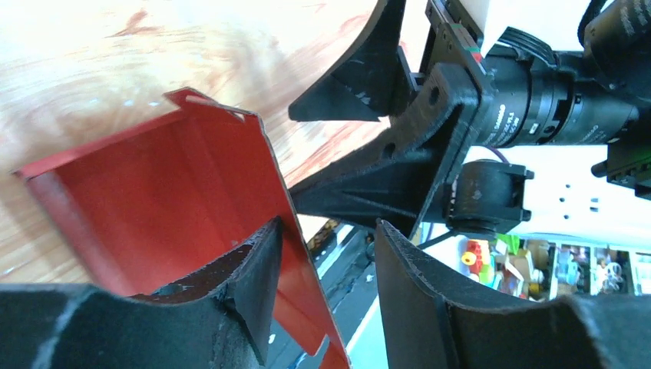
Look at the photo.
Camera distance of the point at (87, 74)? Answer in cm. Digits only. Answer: 16.9
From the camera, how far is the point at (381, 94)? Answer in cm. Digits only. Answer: 24.8
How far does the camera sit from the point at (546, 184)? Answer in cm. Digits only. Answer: 35.5
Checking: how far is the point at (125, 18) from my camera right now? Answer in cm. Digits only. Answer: 18.2
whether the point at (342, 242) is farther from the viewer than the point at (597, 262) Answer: No
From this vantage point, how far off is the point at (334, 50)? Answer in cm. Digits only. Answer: 33.6
